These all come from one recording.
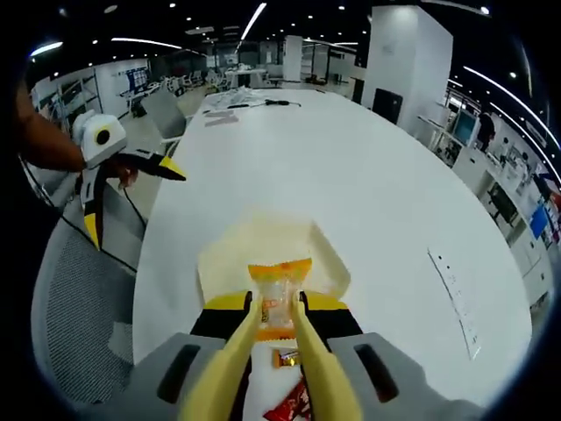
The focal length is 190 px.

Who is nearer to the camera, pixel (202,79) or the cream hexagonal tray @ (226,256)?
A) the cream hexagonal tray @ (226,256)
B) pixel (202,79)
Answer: A)
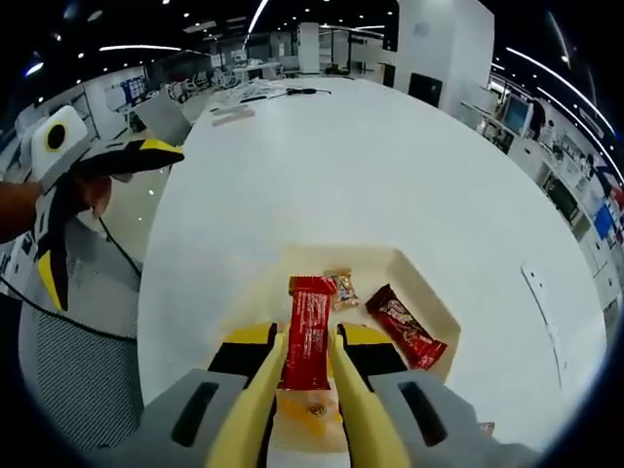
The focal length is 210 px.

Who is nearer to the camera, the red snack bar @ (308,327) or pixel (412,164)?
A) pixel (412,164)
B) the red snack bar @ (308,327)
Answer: B)
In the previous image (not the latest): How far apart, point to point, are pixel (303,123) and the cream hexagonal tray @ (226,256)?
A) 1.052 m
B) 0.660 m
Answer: B)
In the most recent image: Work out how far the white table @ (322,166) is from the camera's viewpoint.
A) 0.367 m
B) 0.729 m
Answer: A)
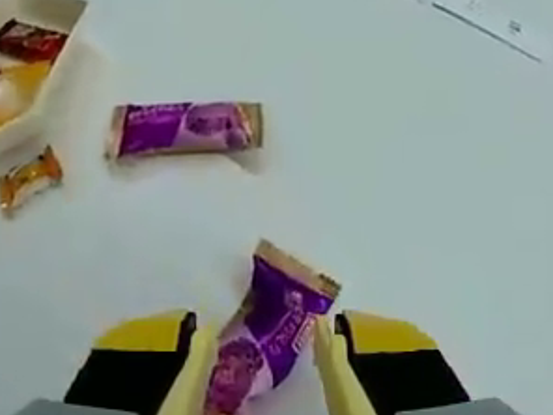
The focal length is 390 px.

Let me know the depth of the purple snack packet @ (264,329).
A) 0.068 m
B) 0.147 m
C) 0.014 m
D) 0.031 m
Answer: B)
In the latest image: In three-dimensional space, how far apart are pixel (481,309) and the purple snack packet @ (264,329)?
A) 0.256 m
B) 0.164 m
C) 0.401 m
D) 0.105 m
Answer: D)
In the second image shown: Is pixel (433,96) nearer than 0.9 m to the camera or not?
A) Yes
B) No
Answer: B)
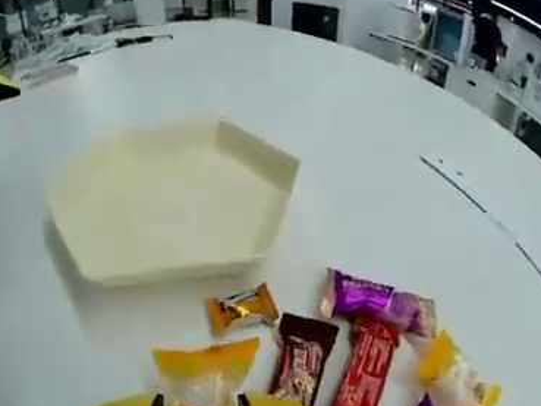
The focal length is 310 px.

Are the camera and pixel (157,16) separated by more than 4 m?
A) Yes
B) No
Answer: A)
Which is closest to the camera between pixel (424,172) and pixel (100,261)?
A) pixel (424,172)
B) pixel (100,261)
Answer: B)
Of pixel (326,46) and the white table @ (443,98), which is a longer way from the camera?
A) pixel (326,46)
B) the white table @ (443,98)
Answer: A)
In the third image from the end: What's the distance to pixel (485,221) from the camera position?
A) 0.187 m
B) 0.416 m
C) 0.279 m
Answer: C)
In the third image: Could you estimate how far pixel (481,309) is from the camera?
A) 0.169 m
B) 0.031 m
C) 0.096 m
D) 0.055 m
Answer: A)
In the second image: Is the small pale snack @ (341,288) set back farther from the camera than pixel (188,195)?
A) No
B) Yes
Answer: A)
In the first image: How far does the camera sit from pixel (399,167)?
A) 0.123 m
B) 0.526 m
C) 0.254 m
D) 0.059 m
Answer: B)
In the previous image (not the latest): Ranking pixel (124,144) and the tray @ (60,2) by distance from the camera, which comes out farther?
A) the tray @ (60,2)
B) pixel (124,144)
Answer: A)
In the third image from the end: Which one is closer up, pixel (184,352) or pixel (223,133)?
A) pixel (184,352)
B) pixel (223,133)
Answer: A)
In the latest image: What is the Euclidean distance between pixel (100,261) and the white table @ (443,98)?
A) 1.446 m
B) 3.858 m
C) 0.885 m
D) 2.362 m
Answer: C)
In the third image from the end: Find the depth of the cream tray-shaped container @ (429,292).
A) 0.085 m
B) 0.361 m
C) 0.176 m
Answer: C)
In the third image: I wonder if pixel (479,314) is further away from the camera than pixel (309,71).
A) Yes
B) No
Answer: B)
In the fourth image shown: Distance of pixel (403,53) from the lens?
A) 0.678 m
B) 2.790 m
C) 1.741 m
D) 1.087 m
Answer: B)
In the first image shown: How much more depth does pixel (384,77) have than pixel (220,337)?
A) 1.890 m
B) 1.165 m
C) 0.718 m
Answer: A)
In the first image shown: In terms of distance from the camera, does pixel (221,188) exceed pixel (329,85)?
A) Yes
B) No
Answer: B)
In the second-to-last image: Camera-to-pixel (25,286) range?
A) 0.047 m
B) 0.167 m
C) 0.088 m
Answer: B)
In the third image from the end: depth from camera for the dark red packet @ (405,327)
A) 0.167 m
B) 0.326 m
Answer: A)
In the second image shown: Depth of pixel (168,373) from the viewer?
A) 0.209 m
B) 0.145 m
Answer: B)
